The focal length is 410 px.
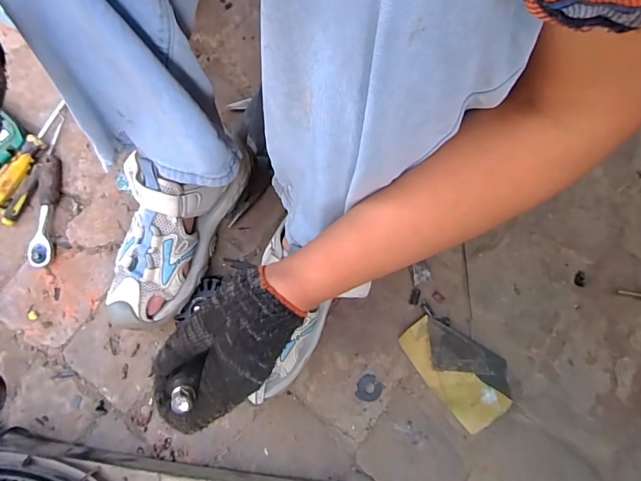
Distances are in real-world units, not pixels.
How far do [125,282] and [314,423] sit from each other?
27.4 centimetres

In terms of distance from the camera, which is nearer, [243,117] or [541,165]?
[541,165]

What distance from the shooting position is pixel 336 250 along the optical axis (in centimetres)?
28.1

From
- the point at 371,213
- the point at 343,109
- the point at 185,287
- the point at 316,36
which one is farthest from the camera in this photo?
the point at 185,287

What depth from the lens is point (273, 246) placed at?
1.420 feet

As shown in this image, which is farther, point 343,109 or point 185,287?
point 185,287

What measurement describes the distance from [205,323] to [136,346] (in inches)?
10.70

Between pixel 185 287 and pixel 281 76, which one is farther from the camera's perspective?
pixel 185 287

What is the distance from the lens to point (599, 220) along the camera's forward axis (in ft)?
1.76

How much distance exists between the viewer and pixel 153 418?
490mm

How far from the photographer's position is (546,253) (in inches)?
20.80

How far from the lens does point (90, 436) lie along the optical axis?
0.49 metres

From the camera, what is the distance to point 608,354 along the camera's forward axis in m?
0.50

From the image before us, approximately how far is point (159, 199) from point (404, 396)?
363 millimetres

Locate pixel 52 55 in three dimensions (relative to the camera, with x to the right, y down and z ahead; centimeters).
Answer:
(-19.4, -13.4, 29.9)

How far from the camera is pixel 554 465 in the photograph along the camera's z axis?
0.47 metres

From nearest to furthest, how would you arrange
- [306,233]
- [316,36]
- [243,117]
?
[316,36]
[306,233]
[243,117]

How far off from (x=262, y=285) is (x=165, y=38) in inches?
7.81

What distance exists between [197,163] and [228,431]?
30.8 centimetres

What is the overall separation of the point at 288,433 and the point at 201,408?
0.764 feet

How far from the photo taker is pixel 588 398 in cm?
49.0

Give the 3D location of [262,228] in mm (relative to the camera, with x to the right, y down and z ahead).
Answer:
(-76, -16, 543)

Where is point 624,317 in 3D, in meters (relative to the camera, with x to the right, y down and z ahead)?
(0.374, 0.095, 0.508)
